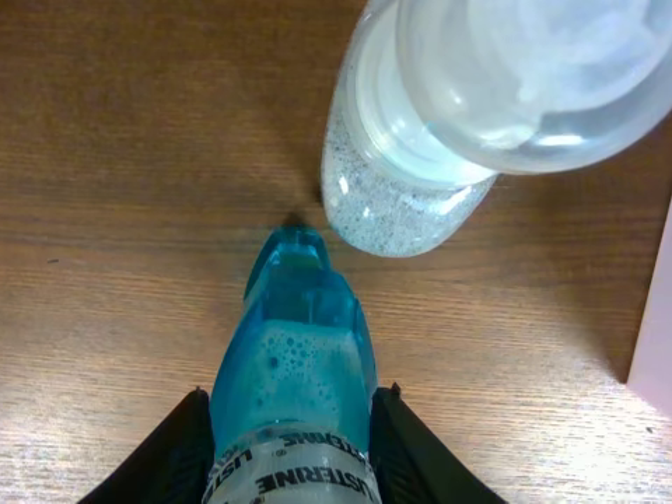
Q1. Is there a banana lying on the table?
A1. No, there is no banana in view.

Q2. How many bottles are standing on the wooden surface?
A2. Two bottles

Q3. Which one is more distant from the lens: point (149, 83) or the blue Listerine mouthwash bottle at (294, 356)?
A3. Point (149, 83).

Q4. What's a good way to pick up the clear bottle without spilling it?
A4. Grip its sides gently, keep it upright

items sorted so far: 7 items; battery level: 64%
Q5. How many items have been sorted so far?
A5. 7 items

